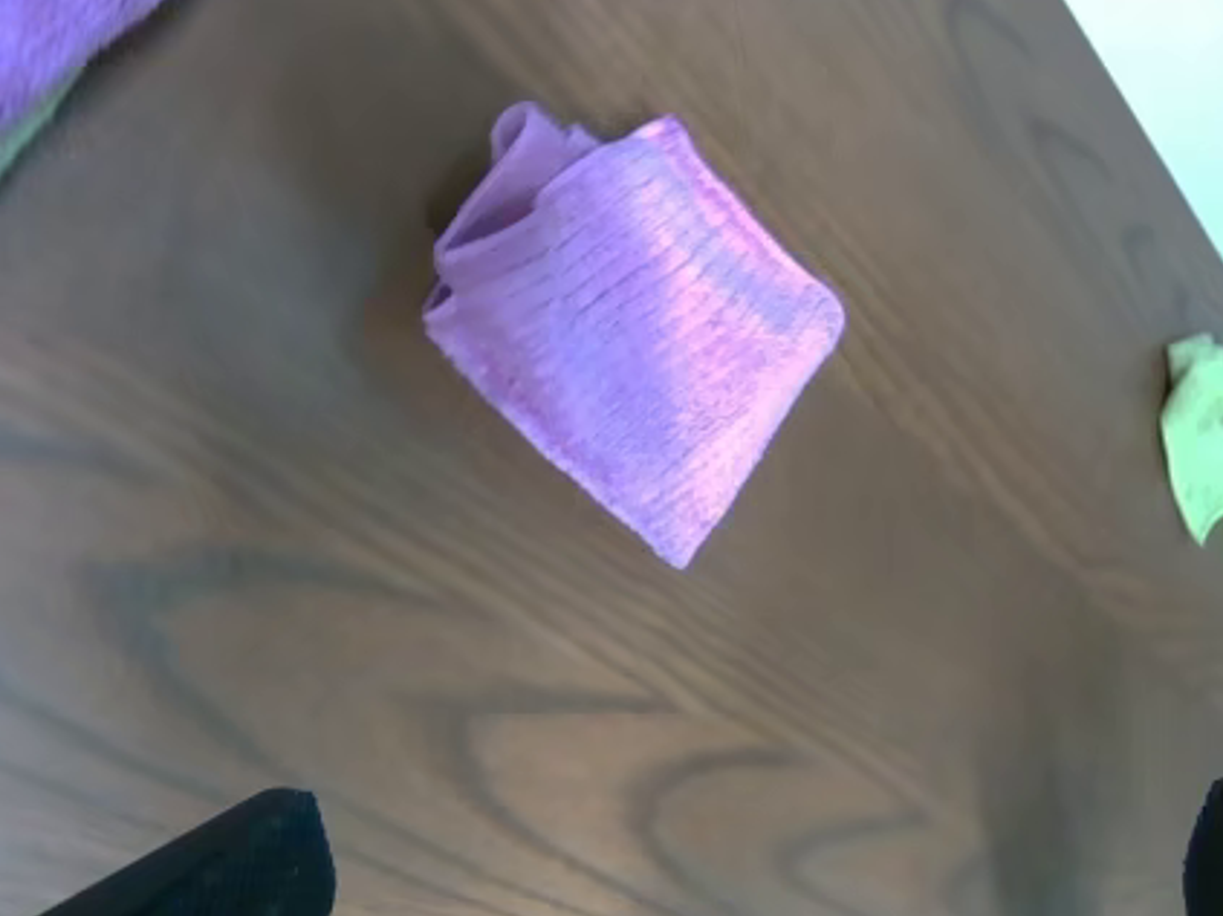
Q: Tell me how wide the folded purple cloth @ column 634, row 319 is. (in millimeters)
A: 145 mm
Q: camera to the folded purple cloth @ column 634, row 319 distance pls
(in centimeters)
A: 33.4 cm
